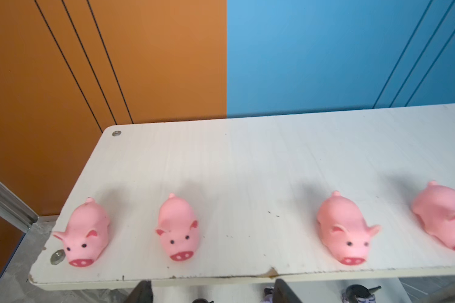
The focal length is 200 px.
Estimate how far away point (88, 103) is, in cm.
40.4
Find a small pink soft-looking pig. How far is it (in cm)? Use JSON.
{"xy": [347, 234], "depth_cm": 14.2}
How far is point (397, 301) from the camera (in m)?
0.38
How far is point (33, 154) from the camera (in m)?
0.48
